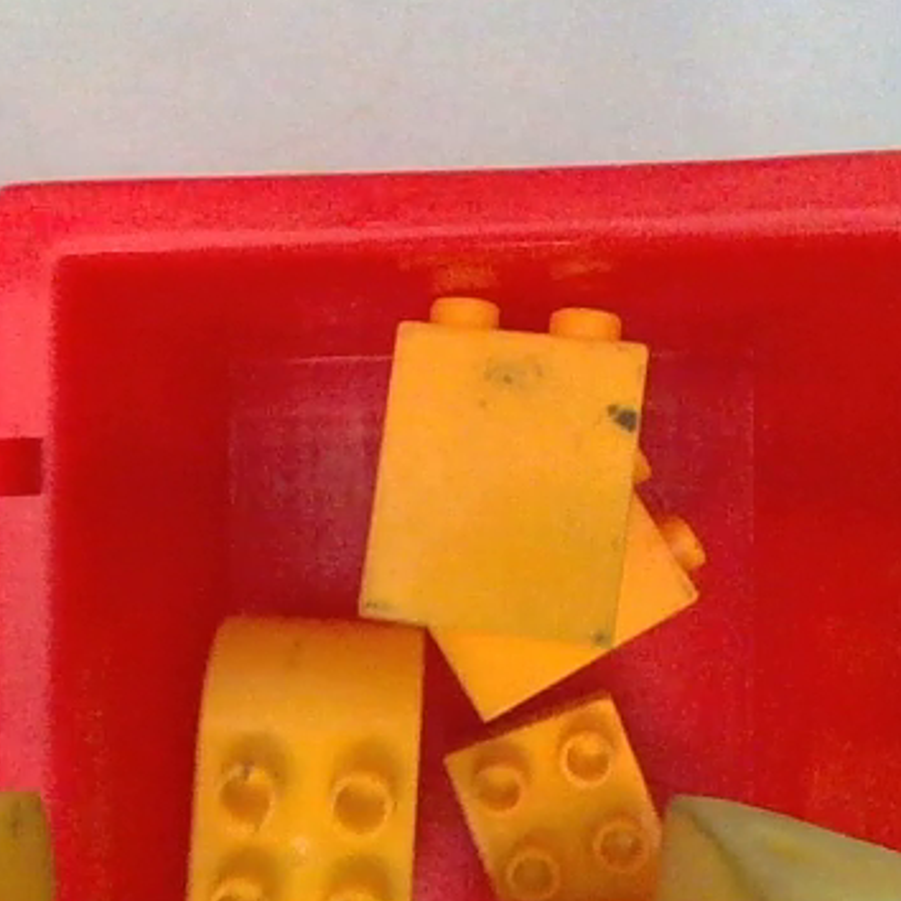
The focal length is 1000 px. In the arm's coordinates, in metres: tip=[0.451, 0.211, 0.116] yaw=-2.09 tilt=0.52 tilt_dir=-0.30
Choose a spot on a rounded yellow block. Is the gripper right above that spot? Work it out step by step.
Rounded yellow block: at (309, 831)
Where the gripper would land: (394, 745)
Offset right in the picture ≈ -0.012 m
Offset up in the picture ≈ -0.011 m
Picture right, in the arm's axes = (cos(yaw), sin(yaw)) = (cos(-2.09), sin(-2.09)) = (-0.496, -0.868)
Picture up, in the arm's axes = (-sin(yaw), cos(yaw)) = (0.868, -0.496)
Move = offset right * picture right + offset up * picture up = -0.012 * (-0.496, -0.868) + (-0.011) * (0.868, -0.496) = (-0.004, 0.016) m
Goal = tip + move = (0.451, 0.211) + (-0.004, 0.016) = (0.447, 0.227) m
Distance to move = sqrt((-0.004)^2 + 0.016^2) = 0.016 m
Lined up (within 0.02 m)? 0.016 < 0.02, so yes
